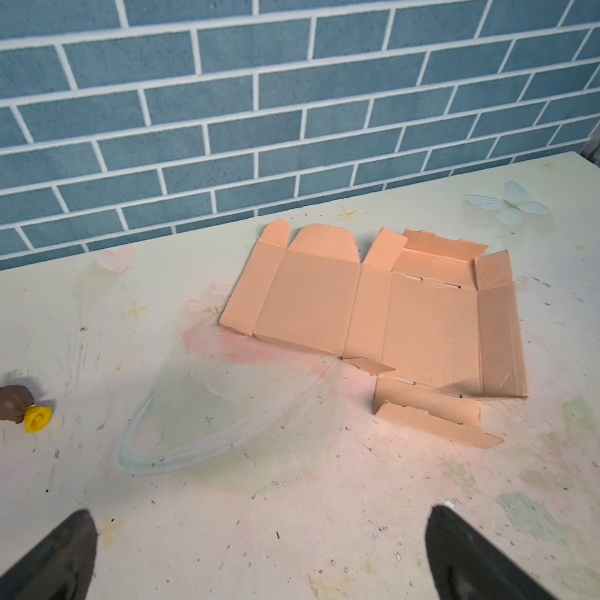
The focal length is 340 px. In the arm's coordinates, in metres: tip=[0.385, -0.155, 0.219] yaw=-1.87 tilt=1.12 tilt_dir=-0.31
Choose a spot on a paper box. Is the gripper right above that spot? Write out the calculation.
Paper box: at (416, 315)
Going straight down, the gripper lands at: (248, 575)
Error right in the image ≈ 0.199 m
Error up in the image ≈ 0.234 m
Image right, in the arm's axes = (cos(yaw), sin(yaw)) = (cos(-1.87), sin(-1.87)) = (-0.295, -0.956)
Image up, in the arm's axes = (-sin(yaw), cos(yaw)) = (0.956, -0.295)
Move = error right × image right + error up × image up = 0.199 × (-0.295, -0.956) + 0.234 × (0.956, -0.295) = (0.165, -0.259) m
Target = tip + move = (0.385, -0.155) + (0.165, -0.259) = (0.550, -0.414) m
Length of the move = √(0.165² + (-0.259)²) = 0.307 m
Lined up (within 0.02 m)? 0.307 ≥ 0.02, so no
